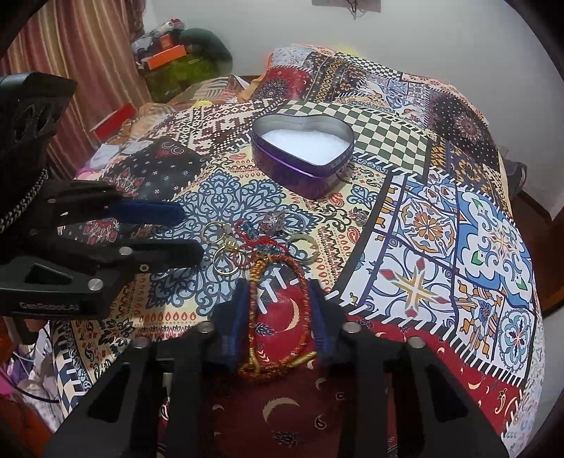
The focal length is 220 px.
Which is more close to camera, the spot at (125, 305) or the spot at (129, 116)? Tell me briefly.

The spot at (125, 305), I think.

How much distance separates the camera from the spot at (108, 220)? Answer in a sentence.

It's roughly 0.19 metres from the lens.

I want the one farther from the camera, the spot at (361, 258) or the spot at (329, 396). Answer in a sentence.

The spot at (361, 258) is further away.

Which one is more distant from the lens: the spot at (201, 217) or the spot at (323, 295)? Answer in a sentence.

The spot at (201, 217), it's more distant.

